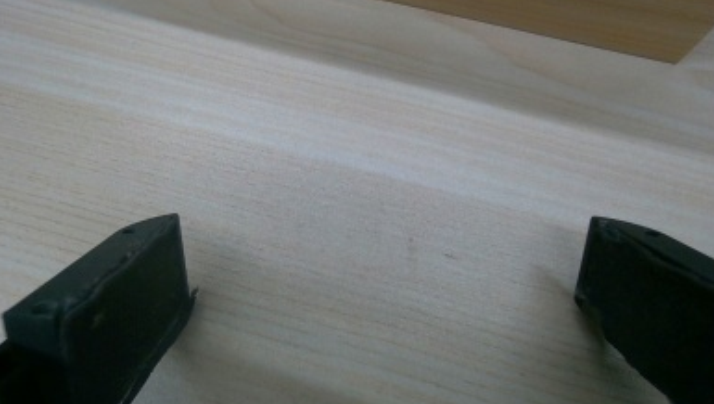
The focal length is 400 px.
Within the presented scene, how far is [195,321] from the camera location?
0.314ft

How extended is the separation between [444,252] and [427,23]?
0.086m

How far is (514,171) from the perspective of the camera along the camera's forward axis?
119 mm

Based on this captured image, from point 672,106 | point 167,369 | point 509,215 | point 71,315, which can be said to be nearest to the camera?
point 71,315

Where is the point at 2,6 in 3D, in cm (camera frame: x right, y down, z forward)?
(-12.9, -7.1, 14.1)

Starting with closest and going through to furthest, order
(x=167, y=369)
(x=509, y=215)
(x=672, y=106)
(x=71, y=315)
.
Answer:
(x=71, y=315)
(x=167, y=369)
(x=509, y=215)
(x=672, y=106)

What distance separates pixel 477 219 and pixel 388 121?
40 millimetres

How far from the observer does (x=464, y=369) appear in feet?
0.308

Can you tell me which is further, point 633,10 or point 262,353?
point 633,10

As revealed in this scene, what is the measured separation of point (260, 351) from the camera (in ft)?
0.307

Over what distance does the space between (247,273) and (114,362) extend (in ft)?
0.141

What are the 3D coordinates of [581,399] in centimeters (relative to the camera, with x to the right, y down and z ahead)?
(5.1, 4.5, 9.2)

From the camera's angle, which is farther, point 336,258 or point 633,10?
point 633,10

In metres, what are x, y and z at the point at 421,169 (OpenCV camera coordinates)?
(0.019, -0.009, 0.118)

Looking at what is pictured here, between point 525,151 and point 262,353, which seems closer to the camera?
point 262,353

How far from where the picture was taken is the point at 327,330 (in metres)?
0.096

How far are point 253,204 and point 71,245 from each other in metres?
0.048

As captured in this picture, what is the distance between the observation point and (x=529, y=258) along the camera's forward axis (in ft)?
0.351

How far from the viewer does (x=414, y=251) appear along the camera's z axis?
0.350 ft

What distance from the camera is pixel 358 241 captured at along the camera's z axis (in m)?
0.107

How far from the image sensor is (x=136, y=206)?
0.356 feet

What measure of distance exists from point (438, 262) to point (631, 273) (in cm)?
4.2

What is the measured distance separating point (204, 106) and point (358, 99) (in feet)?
0.159
